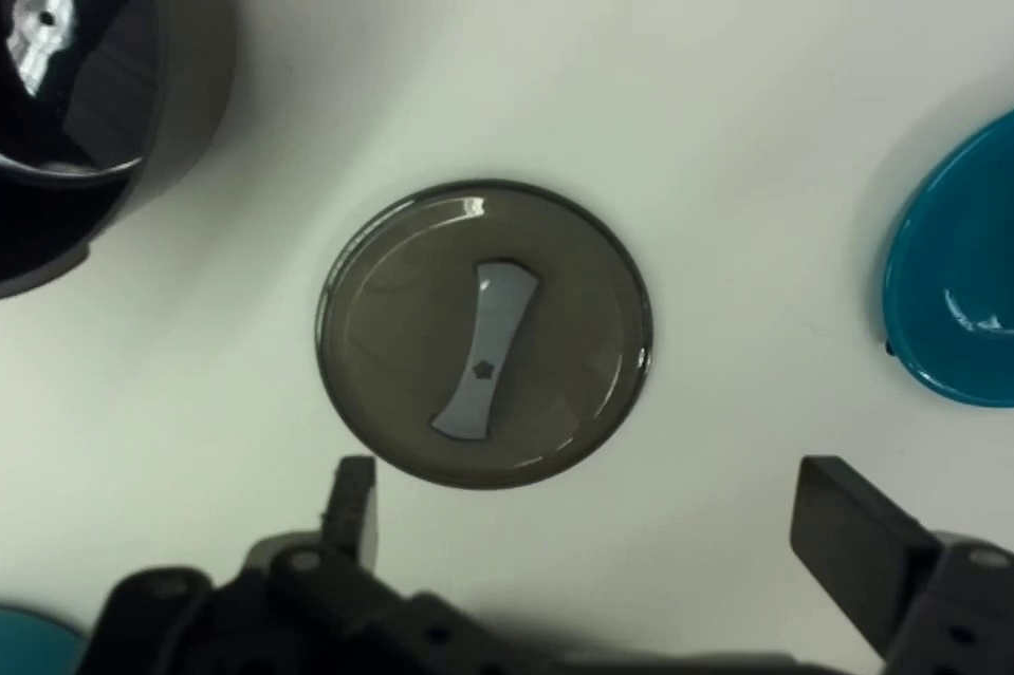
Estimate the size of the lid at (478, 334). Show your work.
True span ≈ 11.1 cm
Opposite edges: (317, 334), (651, 334)
Apparent span = 651 - 317 = 334 px
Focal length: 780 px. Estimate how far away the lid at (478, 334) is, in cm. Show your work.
Distance from the camera = focal length · true span / apparent span = 780 · 11.1 / 334 = 25.9 cm
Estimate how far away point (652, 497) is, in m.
0.288
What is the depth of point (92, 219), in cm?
21.8
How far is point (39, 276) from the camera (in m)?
0.163
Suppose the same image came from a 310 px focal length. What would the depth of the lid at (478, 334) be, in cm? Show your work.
Distance from the camera = focal length · true span / apparent span = 310 · 11.1 / 334 = 10.3 cm
